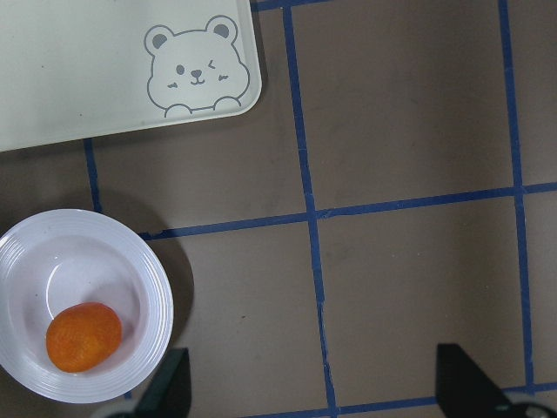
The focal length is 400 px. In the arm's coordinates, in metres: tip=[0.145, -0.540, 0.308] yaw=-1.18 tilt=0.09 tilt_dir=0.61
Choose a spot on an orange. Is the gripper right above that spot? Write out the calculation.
Orange: pixel (83, 334)
Going straight down, the gripper lands at: (296, 251)
Error right in the image ≈ -0.224 m
Error up in the image ≈ -0.076 m
Image right, in the arm's axes = (cos(yaw), sin(yaw)) = (cos(-1.18), sin(-1.18)) = (0.381, -0.925)
Image up, in the arm's axes = (-sin(yaw), cos(yaw)) = (0.925, 0.381)
Move = error right · image right + error up · image up = -0.224 · (0.381, -0.925) + (-0.076) · (0.925, 0.381) = (-0.156, 0.178) m
New position = tip + move = (0.145, -0.540) + (-0.156, 0.178) = (-0.011, -0.362) m
Length of the move = √((-0.156)² + 0.178²) = 0.237 m
Lined up (within 0.02 m)? 0.237 ≥ 0.02, so no
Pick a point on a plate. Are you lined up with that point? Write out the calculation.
Plate: pixel (64, 257)
Going straight down, the gripper lands at: (296, 251)
Error right in the image ≈ -0.269 m
Error up in the image ≈ -0.001 m
Image right, in the arm's axes = (cos(yaw), sin(yaw)) = (cos(-1.18), sin(-1.18)) = (0.381, -0.925)
Image up, in the arm's axes = (-sin(yaw), cos(yaw)) = (0.925, 0.381)
Move = error right · image right + error up · image up = -0.269 · (0.381, -0.925) + (-0.001) · (0.925, 0.381) = (-0.103, 0.248) m
New position = tip + move = (0.145, -0.540) + (-0.103, 0.248) = (0.042, -0.292) m
Length of the move = √((-0.103)² + 0.248²) = 0.269 m
Lined up (within 0.02 m)? 0.269 ≥ 0.02, so no
